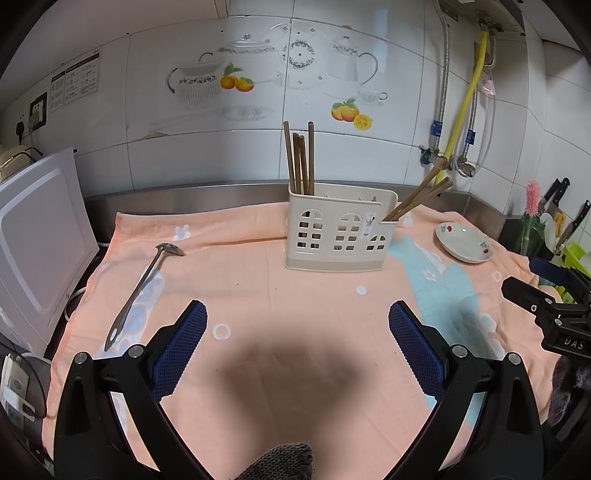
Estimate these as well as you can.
- Kindly provide the distance between the spot at pixel (226, 78) and the peach towel at (259, 295).
- Straight line: 0.396 m.
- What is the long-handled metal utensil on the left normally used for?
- Scooping or serving food
- checking depth order, the spot at pixel (331, 196) or the peach towel at (259, 295) nearer the camera?
- It's the peach towel at (259, 295).
- If you measured straight from the cream utensil caddy at (338, 236) to the metal ladle at (142, 281) with a ruler, what would you get?
- Roughly 0.336 m.
- From where this photo was taken, how far away is the cream utensil caddy at (338, 236)?
- The depth is 0.372 m.
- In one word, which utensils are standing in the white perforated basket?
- Chopsticks
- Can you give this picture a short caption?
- Kitchen utensils on a peach cloth
